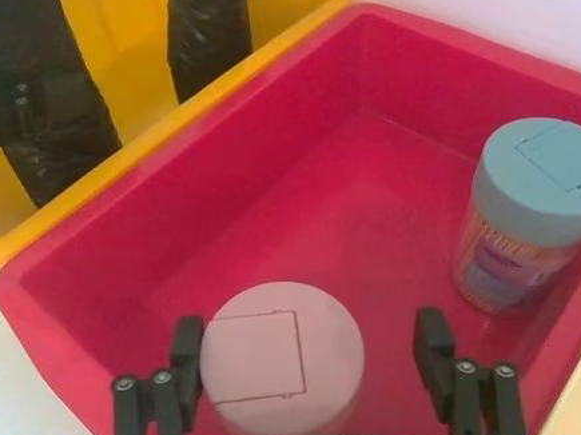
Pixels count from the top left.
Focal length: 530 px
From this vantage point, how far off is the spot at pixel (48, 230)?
Looks like 206 mm.
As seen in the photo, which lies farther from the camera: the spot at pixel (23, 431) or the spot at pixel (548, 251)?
That would be the spot at pixel (23, 431).
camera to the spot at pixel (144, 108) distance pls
351 mm from the camera.
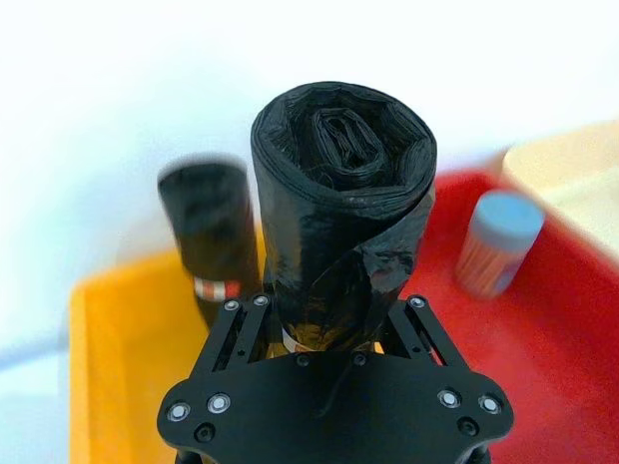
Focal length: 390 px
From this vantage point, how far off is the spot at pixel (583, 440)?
Looks like 270 mm.
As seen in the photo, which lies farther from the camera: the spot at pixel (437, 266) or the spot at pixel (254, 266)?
That would be the spot at pixel (437, 266).
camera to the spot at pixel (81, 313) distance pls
269 mm from the camera.
